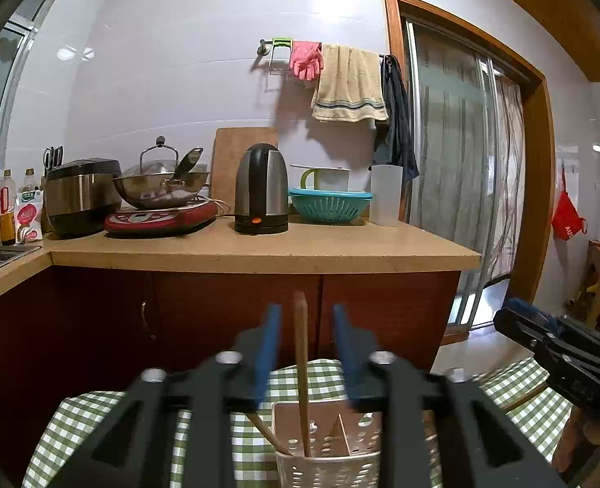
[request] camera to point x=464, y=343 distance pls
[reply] It's 1349 millimetres away.
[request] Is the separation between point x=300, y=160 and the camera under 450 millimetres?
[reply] No.
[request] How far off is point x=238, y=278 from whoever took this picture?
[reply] 484 millimetres.
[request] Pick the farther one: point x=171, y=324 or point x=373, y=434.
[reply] Point x=171, y=324 is the more distant one.
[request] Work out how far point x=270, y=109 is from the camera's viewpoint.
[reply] 922 millimetres or so.
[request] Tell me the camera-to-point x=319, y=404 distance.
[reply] Looks like 189 millimetres.
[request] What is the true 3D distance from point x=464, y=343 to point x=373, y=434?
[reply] My estimate is 1614 millimetres.
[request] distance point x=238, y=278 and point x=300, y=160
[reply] It's about 657 millimetres.
